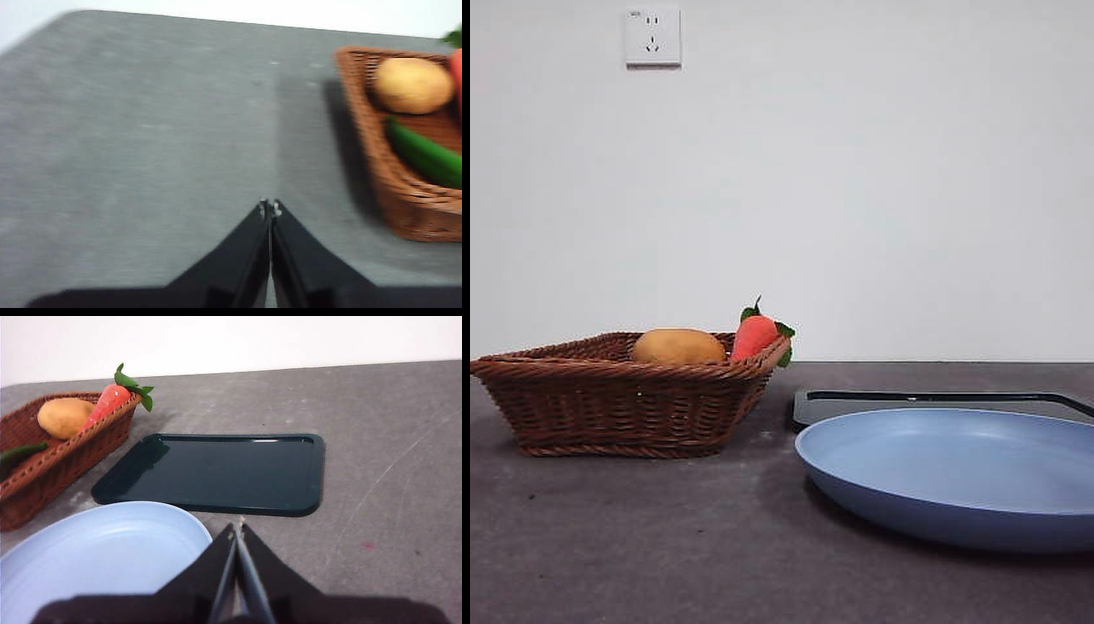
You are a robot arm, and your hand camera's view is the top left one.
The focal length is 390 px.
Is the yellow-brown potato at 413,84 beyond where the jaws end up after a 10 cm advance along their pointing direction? Yes.
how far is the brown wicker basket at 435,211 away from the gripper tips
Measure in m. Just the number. 0.146
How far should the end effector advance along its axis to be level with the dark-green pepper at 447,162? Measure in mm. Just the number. 177
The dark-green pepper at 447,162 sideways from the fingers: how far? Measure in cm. right by 14.6
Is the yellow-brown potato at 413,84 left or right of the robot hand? right
